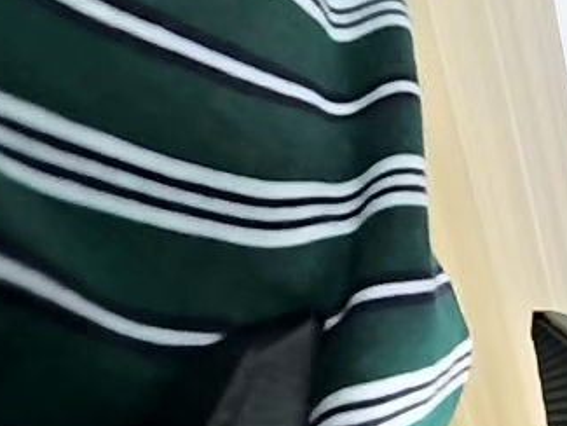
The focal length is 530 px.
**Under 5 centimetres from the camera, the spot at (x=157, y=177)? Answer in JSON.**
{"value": false}

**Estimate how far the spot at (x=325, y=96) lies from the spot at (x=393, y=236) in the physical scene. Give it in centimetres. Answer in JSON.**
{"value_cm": 4}

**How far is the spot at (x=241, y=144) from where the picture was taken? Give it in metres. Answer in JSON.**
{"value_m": 0.11}

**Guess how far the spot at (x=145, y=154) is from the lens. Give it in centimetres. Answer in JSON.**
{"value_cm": 9}

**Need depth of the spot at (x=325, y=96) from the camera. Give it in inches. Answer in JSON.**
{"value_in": 5}

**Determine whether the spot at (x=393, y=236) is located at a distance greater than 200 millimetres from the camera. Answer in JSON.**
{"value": false}

